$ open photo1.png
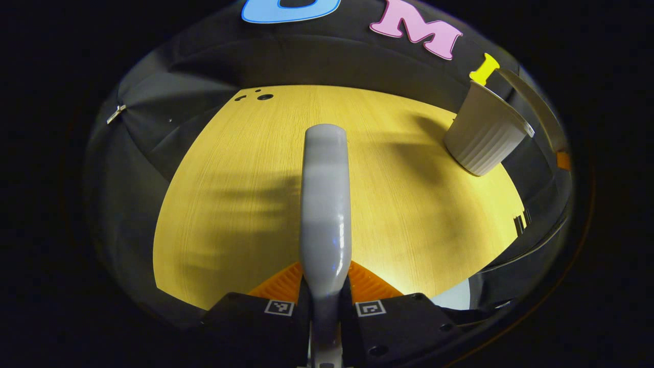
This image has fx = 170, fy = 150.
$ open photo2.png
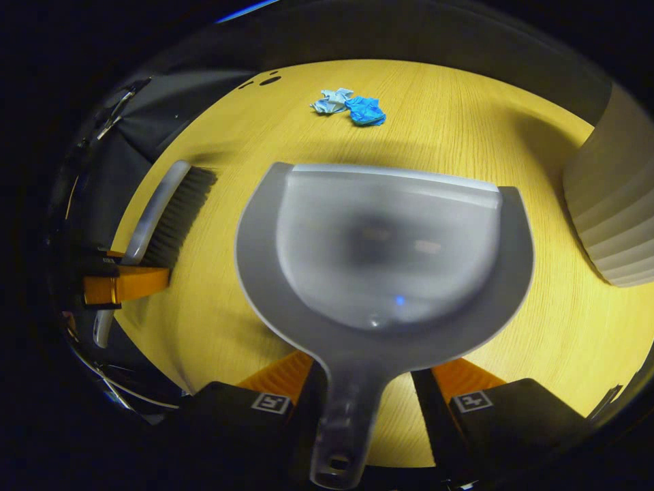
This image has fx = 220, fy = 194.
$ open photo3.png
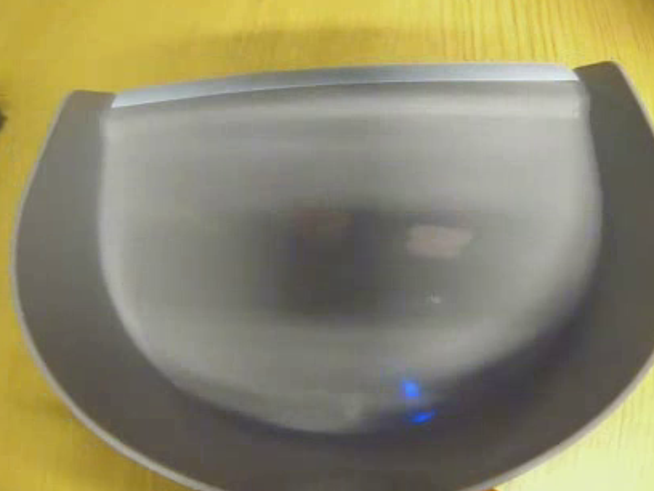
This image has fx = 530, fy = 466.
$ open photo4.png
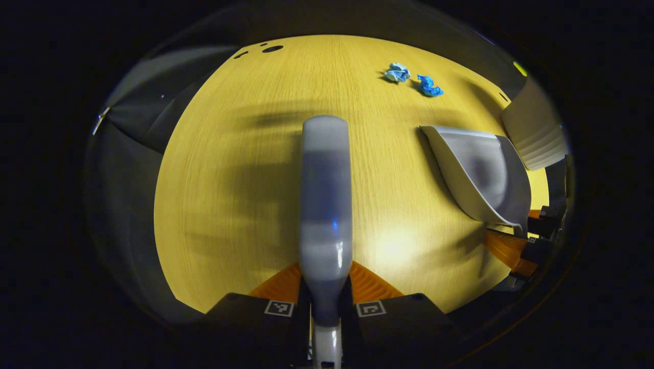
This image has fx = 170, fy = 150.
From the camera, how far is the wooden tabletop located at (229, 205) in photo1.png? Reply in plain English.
Relative to the camera, the wooden tabletop located at (229, 205) in photo1.png sits at a depth of 22.1 cm.
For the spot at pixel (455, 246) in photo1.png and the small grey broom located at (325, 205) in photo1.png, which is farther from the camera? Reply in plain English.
Ranking the spot at pixel (455, 246) in photo1.png and the small grey broom located at (325, 205) in photo1.png by depth, the farther comes out as the spot at pixel (455, 246) in photo1.png.
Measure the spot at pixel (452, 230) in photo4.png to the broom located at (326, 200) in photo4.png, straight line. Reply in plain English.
The 3D distance between the spot at pixel (452, 230) in photo4.png and the broom located at (326, 200) in photo4.png comes to 16.4 cm.
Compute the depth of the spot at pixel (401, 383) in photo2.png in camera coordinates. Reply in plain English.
Measured from the camera, the spot at pixel (401, 383) in photo2.png is 12.0 cm away.
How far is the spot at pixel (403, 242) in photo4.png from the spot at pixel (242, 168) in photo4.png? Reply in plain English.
The distance of the spot at pixel (403, 242) in photo4.png from the spot at pixel (242, 168) in photo4.png is about 19.0 cm.
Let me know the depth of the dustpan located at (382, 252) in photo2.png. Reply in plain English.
The estimated depth of the dustpan located at (382, 252) in photo2.png from the camera is 14.9 cm.
